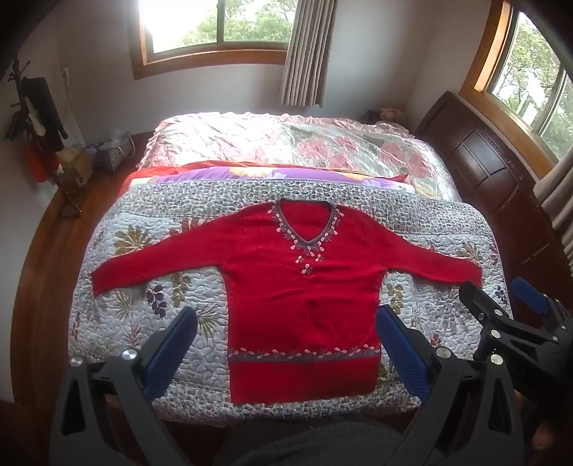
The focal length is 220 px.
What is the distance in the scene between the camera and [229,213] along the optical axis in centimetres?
66.2

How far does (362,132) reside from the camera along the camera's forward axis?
1.346 meters

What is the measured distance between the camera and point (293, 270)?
23.25 inches

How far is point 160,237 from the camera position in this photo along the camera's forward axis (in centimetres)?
59.8

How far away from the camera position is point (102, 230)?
0.588m

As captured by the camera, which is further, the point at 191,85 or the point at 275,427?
the point at 191,85

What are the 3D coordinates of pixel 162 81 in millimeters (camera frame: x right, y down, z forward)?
(-1116, -1466, 1339)

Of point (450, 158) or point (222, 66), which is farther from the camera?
point (222, 66)

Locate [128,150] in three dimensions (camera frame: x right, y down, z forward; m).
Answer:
(-1.715, -1.017, 1.768)

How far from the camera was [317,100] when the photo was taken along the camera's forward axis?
165.1cm

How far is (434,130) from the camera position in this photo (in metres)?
1.268

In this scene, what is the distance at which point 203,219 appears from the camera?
647 millimetres

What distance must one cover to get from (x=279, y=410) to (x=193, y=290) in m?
0.385

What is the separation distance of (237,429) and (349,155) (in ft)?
4.620

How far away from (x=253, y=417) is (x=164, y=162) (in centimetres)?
126.9

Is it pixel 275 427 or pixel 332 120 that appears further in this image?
pixel 332 120

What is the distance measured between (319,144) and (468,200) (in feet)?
3.420
